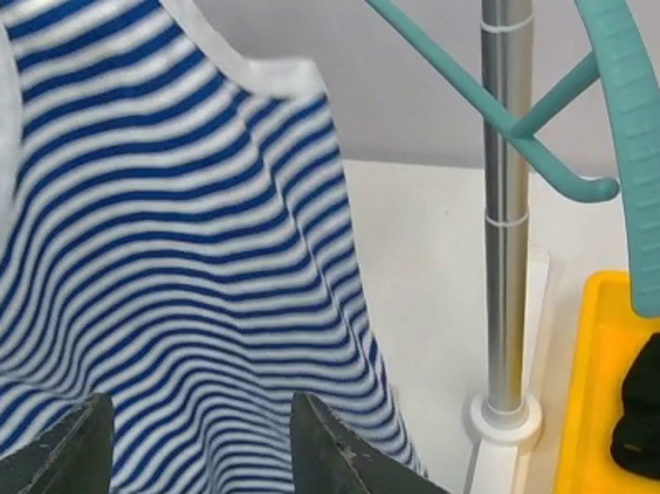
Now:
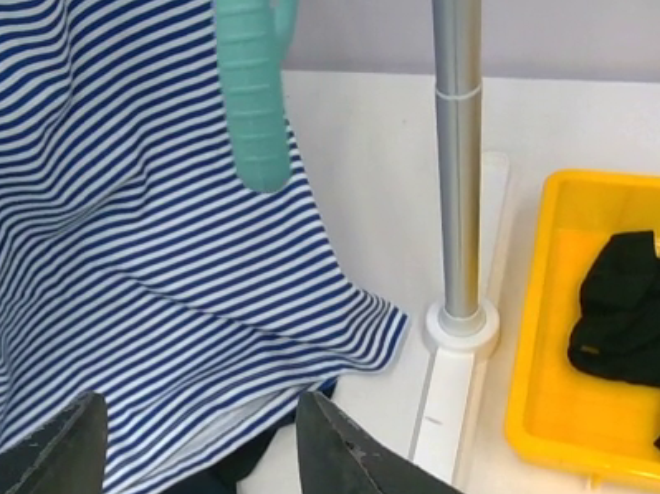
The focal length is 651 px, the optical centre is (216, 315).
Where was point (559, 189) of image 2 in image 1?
[600, 288]
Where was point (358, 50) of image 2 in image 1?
[402, 144]
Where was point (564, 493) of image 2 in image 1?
out of view
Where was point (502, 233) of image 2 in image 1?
[543, 328]
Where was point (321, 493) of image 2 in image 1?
on the gripper
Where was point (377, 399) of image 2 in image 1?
hidden
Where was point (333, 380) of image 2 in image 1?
hidden
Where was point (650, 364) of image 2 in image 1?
out of view
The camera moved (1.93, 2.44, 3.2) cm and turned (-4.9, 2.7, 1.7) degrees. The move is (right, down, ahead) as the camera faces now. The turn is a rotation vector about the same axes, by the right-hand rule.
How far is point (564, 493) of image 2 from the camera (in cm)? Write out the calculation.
Same point in image 1: out of view, so can't triangulate
Depth by eye ≈ 45.2 cm
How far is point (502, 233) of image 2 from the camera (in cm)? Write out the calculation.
Same point in image 1: (543, 328)
Lens distortion: small
With the camera's turn undone = (543, 328) rotated by (4.9, -2.7, -1.7) degrees = (506, 264)
Shift in y = 264 - 233 = 31 px
Pixels from centre = 264 - 315 = -51 px
Depth = (focal length × move down - pixels from centre × move ahead) / shift = (651 × 2.44 - (-51) × 3.2) / 31 = (1588.44 - (-163.2)) / 31 = 1751.64 / 31 = 56.5 cm
